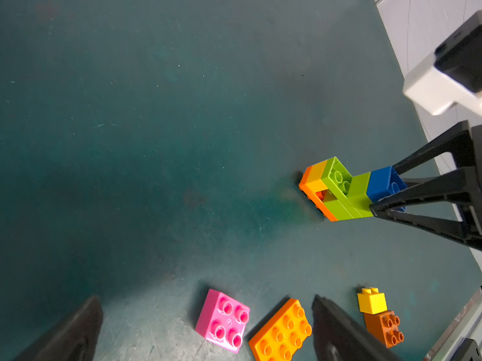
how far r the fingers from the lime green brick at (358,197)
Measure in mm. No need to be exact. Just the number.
202
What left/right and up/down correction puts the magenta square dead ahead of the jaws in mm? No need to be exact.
right by 11, down by 67
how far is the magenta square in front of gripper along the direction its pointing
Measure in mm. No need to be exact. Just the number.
43
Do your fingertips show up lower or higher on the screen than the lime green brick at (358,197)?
lower
